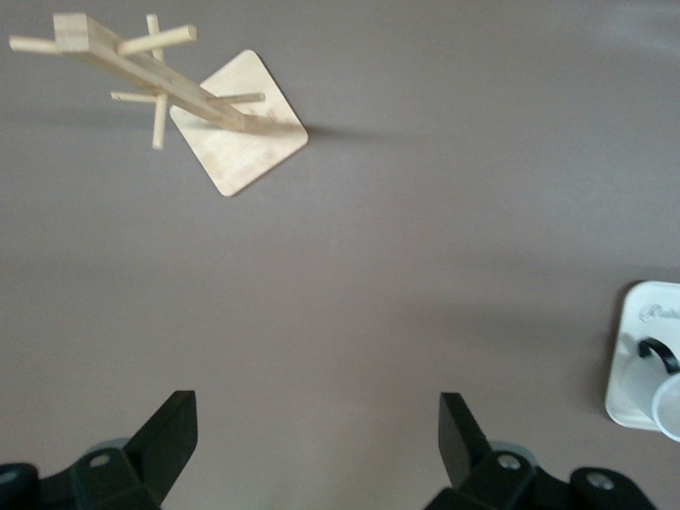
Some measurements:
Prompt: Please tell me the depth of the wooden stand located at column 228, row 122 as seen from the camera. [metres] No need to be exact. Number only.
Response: 0.56

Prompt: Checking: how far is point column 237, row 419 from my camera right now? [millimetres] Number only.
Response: 681

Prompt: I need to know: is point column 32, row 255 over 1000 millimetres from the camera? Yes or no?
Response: no

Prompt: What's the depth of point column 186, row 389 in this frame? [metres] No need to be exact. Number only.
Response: 0.68

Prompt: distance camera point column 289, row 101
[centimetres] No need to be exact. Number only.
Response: 61

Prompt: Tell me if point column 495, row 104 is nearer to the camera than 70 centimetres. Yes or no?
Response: yes

